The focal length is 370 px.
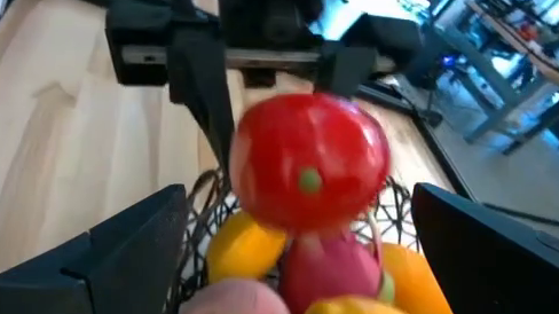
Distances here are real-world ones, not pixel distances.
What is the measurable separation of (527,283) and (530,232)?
1.4cm

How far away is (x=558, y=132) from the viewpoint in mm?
4671

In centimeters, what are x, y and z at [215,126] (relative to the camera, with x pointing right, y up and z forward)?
(-2.9, 1.4, 16.9)

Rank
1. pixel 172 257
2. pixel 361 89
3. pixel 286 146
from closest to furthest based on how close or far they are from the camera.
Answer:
pixel 172 257 → pixel 286 146 → pixel 361 89

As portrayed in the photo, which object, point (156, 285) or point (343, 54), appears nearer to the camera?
point (156, 285)

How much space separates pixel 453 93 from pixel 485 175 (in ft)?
3.53

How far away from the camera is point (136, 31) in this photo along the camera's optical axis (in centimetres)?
19.6

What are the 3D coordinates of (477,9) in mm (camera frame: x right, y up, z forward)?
(2043, 1524, 3800)

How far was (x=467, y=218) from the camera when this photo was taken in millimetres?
83

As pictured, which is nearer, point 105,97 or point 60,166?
point 60,166

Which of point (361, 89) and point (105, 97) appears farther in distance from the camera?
point (361, 89)

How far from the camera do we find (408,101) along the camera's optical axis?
822 mm

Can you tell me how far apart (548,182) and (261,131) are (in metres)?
4.76

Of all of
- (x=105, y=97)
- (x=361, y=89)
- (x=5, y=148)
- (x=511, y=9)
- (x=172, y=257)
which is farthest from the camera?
(x=511, y=9)

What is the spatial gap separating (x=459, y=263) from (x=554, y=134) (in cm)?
576.5

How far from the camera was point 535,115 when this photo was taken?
3721 mm

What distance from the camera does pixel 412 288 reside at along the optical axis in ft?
1.01

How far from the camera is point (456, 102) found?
12.661 ft

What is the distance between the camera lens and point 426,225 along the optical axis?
3.92 inches

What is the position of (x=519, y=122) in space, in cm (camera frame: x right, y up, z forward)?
(240.4, 35.2, 372.6)

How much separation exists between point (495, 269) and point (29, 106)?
40.1cm

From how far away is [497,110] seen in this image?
141.18 inches

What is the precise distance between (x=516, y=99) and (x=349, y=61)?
12.911 feet
